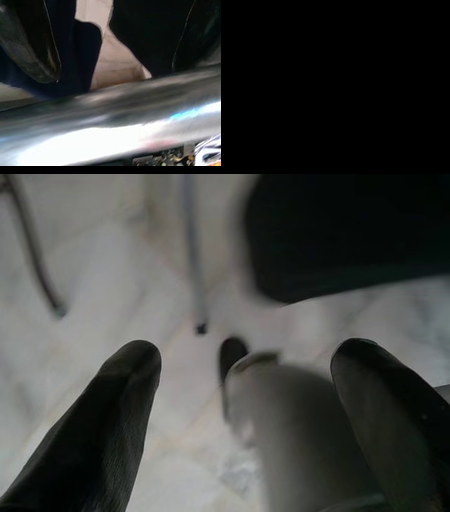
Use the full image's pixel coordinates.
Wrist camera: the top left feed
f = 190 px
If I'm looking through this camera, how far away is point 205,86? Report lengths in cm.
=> I'd say 5.8 cm.
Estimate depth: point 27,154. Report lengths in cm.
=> Depth: 5.8 cm.
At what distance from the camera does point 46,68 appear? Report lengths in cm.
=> 8.2 cm.
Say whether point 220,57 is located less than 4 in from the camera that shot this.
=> yes
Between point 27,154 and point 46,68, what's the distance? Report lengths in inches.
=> It's about 1.5 in.
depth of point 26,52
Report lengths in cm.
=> I'd say 6.8 cm.
